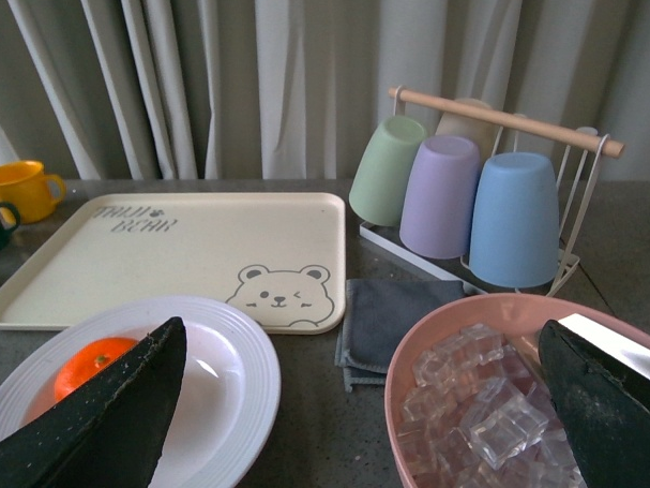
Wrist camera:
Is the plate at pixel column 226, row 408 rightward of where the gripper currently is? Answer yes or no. no
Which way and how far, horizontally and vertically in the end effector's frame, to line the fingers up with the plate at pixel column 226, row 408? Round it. left by 9 centimetres; down by 21 centimetres
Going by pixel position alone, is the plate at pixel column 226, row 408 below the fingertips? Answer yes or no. yes
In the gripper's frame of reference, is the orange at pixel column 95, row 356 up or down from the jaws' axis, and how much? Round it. down by 16 centimetres
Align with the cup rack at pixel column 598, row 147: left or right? right
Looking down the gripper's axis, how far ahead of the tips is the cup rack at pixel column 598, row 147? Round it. 27 centimetres
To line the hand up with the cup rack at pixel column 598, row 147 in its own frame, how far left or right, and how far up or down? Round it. right by 22 centimetres; down by 4 centimetres
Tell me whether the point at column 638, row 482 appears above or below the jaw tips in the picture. below
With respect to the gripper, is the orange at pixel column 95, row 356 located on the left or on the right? left
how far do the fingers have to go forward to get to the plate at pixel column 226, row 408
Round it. 14 centimetres
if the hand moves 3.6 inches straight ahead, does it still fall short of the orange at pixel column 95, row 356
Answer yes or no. yes
